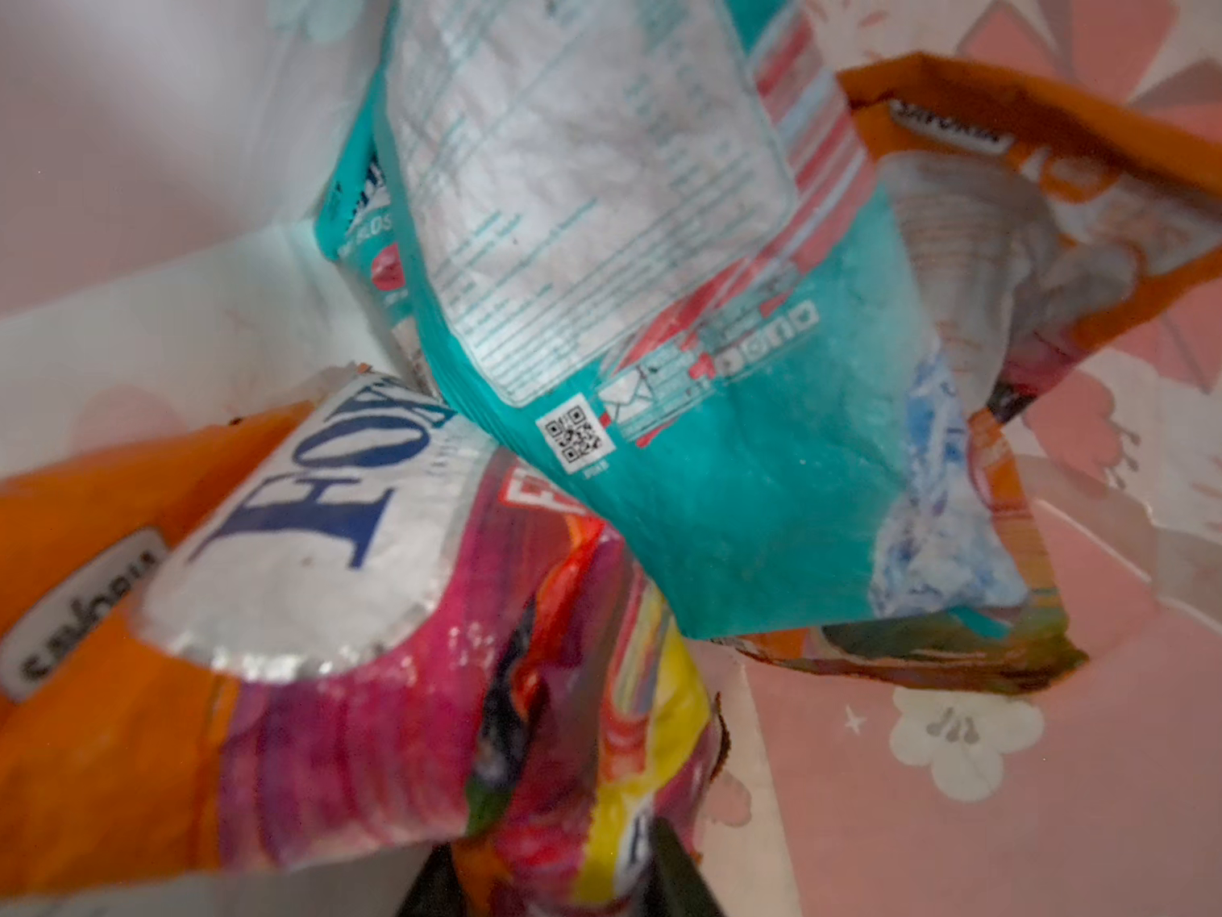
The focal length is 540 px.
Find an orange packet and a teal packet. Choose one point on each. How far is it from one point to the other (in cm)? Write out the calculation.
Orange packet: pixel (1070, 210), depth ≈ 8.8 cm
Teal packet: pixel (673, 324), depth ≈ 8.3 cm
Difference across the image ≈ 6.8 cm
Depth difference = 8.8 - 8.3 = 0.5 cm
Straight-line distance = sqrt(difference across the image^2 + depth difference^2) = sqrt(6.8^2 + 0.5^2) = 6.8 cm
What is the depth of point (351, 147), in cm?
9.4
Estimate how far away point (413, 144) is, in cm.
8.2
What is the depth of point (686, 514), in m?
0.100
